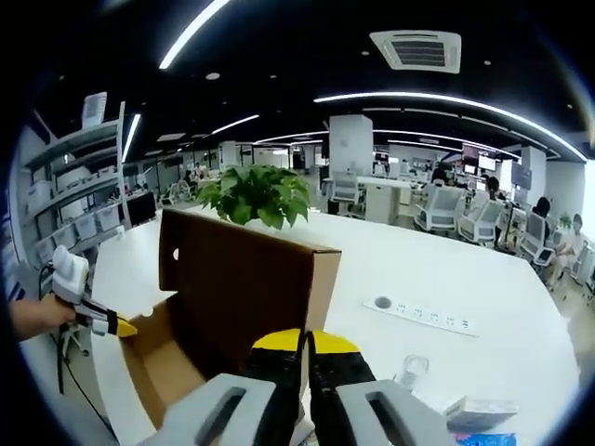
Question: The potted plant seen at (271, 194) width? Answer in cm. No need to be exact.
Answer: About 16 cm

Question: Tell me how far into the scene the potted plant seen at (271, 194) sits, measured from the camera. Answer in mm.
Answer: About 582 mm

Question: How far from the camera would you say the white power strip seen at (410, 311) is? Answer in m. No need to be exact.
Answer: About 0.37 m

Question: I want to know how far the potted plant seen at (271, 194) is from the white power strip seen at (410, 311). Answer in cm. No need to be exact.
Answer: About 49 cm

